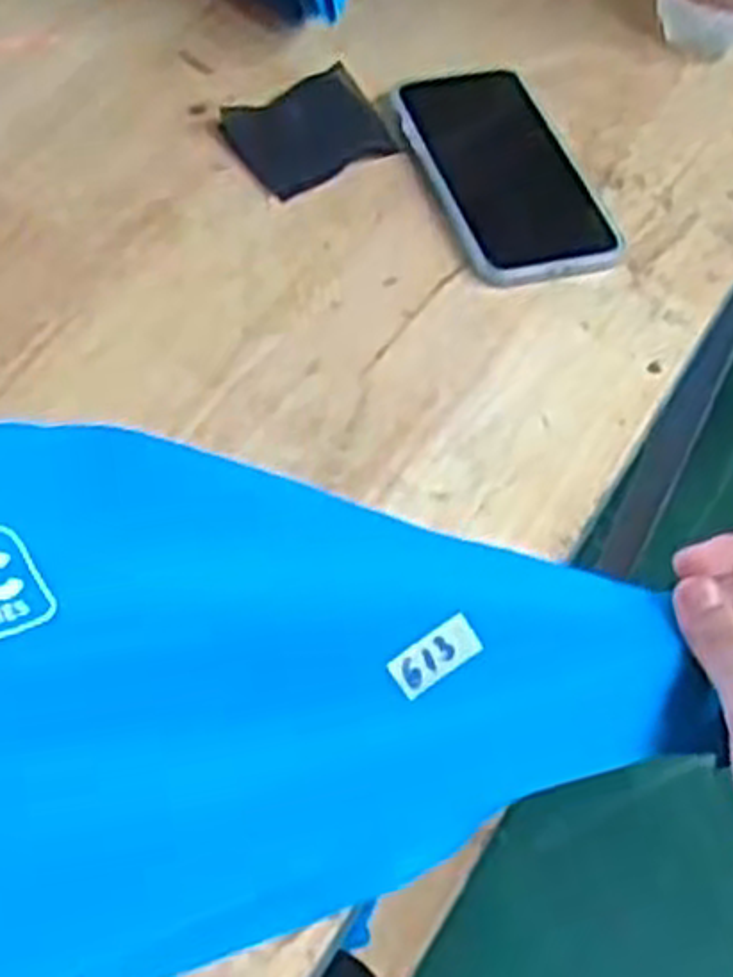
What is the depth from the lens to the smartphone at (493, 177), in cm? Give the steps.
Opposite edges: (453, 75), (558, 277)
True size across the line of sight ≈ 11.3 cm
Size in the image = √((558 - 453)² + (277 - 75)²) = 228 px
Focal length ≈ 1320 px
Distance from the camera = focal length · true size / size in the image = 1320 · 11.3 / 228 = 65.4 cm
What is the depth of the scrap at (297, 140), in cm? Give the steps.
Opposite edges: (239, 161), (372, 103)
True size across the line of sight ≈ 7.3 cm
Size in the image = √((372 - 239)² + (161 - 103)²) = 145 px
Distance from the camera = focal length · true size / size in the image = 1320 · 7.3 / 145 = 66.5 cm
